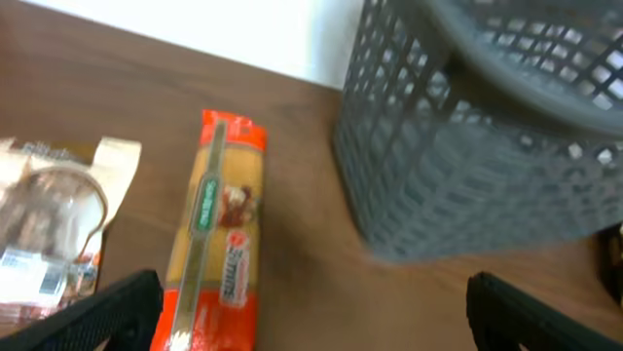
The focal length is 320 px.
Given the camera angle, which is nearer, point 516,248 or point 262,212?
point 262,212

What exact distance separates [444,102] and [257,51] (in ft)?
1.440

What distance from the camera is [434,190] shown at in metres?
0.249

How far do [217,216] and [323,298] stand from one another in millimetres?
144

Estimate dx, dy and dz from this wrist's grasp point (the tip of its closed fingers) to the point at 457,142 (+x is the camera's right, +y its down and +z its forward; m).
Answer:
(0.096, -0.056, 0.113)

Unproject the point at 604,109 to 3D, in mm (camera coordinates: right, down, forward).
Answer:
(141, -32, 152)

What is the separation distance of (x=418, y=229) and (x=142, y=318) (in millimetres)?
264

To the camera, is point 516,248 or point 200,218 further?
point 516,248

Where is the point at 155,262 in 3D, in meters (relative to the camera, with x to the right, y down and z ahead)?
(-0.163, 0.089, 0.322)

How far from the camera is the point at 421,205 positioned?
0.271 meters

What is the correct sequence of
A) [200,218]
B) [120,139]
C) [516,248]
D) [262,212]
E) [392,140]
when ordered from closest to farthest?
[392,140], [200,218], [262,212], [120,139], [516,248]

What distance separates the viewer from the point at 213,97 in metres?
0.504

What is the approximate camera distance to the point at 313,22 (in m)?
0.511

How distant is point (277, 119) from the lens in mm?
510

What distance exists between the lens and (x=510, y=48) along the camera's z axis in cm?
41.7

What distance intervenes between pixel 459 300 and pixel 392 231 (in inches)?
5.88

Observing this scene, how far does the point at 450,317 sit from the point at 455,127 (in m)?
0.263

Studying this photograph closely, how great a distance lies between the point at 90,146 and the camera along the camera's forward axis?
370 millimetres

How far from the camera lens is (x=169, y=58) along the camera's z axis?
1.777ft

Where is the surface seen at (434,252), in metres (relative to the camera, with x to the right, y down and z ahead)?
(0.141, 0.088, 0.367)

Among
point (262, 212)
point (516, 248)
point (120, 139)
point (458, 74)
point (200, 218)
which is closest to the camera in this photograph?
point (458, 74)

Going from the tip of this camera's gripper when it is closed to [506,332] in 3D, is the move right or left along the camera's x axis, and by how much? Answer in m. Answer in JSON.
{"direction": "right", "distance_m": 0.049}

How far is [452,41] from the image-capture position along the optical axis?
0.569ft

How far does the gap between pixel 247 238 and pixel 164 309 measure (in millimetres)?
99

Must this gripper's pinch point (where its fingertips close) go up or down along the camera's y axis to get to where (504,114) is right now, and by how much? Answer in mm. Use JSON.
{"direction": "up", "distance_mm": 68}

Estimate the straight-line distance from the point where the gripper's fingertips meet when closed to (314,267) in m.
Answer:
0.277

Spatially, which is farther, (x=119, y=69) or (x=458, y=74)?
(x=119, y=69)
